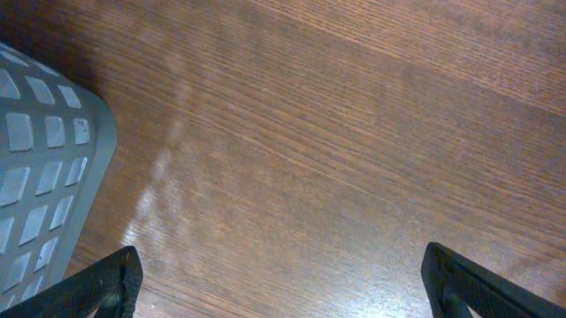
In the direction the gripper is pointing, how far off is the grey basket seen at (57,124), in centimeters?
Something like 9.8 cm.
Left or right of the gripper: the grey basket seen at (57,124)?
Left, that's it.
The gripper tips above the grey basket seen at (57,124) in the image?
No.
